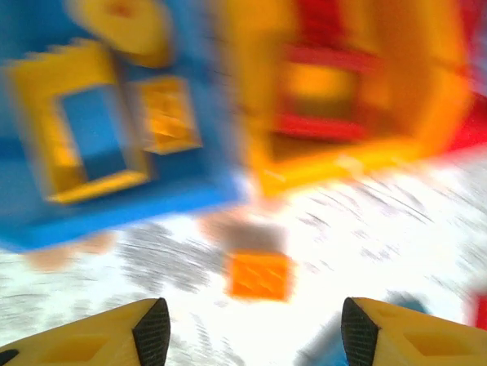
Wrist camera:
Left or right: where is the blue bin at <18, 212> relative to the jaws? left
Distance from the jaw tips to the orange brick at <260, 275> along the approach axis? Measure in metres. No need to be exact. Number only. 0.11
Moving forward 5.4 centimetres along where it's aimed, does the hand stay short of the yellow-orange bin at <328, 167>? yes
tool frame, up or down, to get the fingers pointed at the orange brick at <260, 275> down
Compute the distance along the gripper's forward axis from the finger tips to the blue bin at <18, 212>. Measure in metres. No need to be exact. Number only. 0.10
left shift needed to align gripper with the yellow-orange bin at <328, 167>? no
